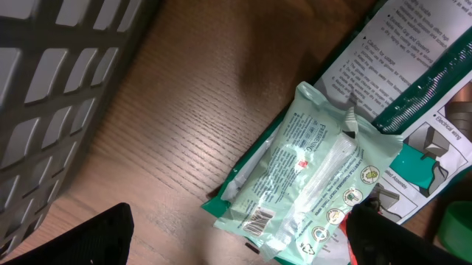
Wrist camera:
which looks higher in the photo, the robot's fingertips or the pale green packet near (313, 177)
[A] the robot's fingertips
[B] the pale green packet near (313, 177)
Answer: B
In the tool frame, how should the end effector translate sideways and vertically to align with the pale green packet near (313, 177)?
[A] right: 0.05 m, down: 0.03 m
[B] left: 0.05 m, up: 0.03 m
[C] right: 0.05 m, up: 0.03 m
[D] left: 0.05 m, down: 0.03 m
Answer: A
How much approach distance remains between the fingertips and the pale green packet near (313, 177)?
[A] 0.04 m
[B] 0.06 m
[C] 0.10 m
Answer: B
